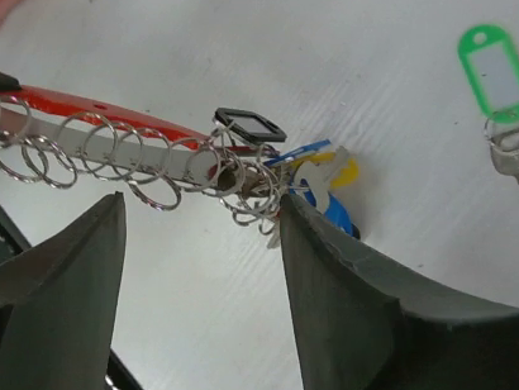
<question>State whether the fingertips appear to the right or left of the green-tagged key in the image.</question>
<answer>left</answer>
<question>Can you tell me whether moving the gripper 60 millimeters forward would bring its fingertips beyond the green-tagged key? Yes or no?</question>
<answer>no</answer>
